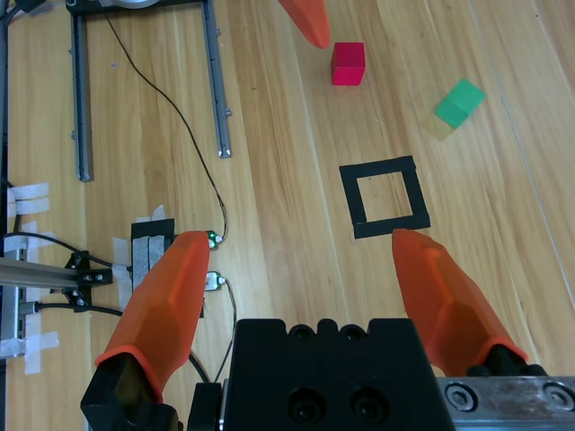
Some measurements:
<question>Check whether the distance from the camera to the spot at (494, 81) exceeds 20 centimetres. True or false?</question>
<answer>true</answer>
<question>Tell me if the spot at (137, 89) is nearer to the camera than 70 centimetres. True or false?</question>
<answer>true</answer>
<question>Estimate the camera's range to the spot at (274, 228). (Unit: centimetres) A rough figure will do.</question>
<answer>46 centimetres</answer>
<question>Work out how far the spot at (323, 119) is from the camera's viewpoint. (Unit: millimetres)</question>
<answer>495 millimetres</answer>
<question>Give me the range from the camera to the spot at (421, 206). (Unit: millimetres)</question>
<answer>468 millimetres</answer>
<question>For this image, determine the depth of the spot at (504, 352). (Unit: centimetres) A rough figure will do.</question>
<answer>9 centimetres</answer>
